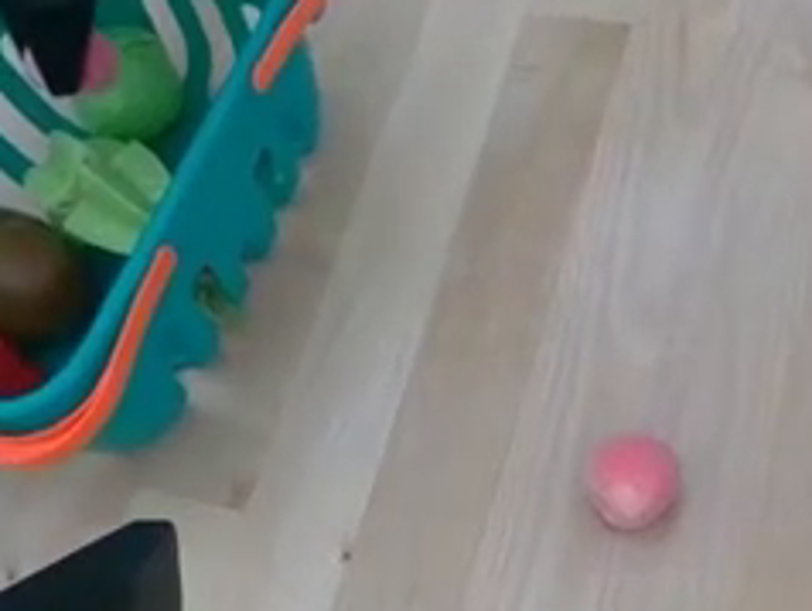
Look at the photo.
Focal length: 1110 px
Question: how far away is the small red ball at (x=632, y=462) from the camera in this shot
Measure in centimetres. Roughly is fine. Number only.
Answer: 38

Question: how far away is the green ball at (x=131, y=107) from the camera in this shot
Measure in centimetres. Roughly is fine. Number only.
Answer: 48

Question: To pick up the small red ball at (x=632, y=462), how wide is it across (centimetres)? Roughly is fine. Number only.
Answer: 3

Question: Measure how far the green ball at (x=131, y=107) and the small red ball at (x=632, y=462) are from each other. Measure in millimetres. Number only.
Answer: 265

